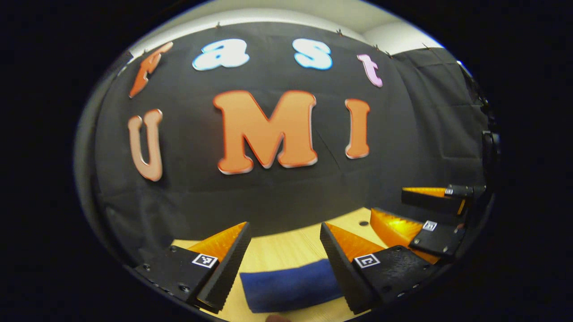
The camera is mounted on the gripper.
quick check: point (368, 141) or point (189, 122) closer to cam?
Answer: Point (189, 122)
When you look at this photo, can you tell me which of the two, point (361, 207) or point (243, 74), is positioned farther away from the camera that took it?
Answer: Point (361, 207)
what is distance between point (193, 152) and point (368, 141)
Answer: 0.831m
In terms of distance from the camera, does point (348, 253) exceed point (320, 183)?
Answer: No
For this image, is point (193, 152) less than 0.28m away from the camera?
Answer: No
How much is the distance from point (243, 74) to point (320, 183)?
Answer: 0.636m
